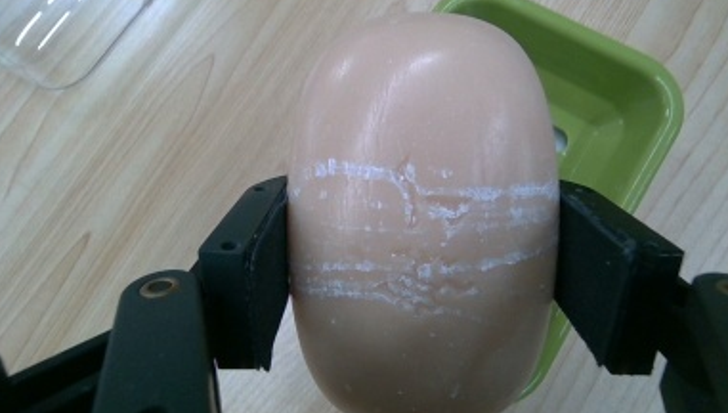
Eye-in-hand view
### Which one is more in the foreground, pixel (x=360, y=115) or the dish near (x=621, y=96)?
Pixel (x=360, y=115).

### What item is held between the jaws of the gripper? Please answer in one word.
Soap

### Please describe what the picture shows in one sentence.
A black two-jawed gripper grasps a rounded, peach-coloured bar of soap with whitish cracks above a light wooden surface, on which a green dish and a clear plastic object rest.

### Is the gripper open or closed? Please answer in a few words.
Closed around an object

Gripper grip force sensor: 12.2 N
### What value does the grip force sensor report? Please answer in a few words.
12.2 N

